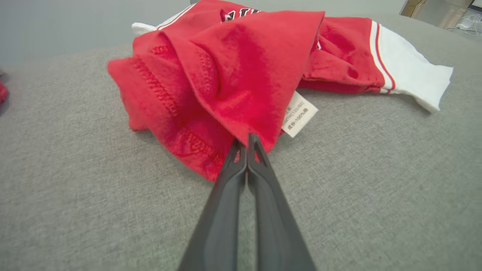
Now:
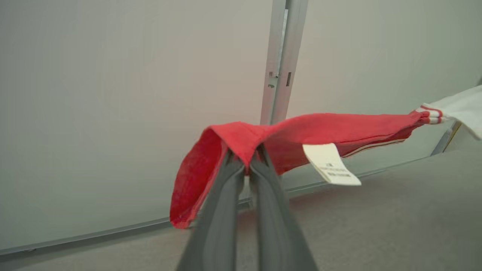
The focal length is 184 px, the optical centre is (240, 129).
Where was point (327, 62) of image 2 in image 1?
out of view
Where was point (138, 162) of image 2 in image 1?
[62, 19]
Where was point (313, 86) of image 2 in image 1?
out of view
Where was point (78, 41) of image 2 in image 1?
out of view
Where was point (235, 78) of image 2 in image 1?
out of view
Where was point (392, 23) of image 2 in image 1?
out of view
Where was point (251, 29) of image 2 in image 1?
out of view
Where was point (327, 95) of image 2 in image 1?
out of view
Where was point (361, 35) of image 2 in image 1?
out of view
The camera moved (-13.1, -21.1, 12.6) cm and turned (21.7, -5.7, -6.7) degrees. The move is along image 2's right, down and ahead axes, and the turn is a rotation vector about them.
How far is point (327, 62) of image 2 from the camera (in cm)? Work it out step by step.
Same point in image 1: out of view, so can't triangulate
Depth by eye ≈ 44.4 cm
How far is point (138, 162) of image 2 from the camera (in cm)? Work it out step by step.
Same point in image 1: (62, 19)
Lens distortion: too large to triangulate
Depth by eye ≈ 42.1 cm
